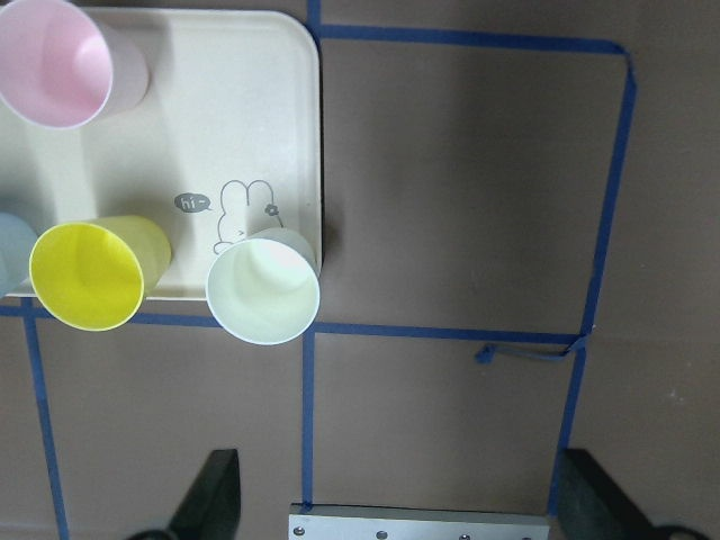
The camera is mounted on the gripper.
Measured from the camera, the cup at (263, 286) is 438 millimetres away.
In reality, the cup at (263, 286) is 78 millimetres wide.
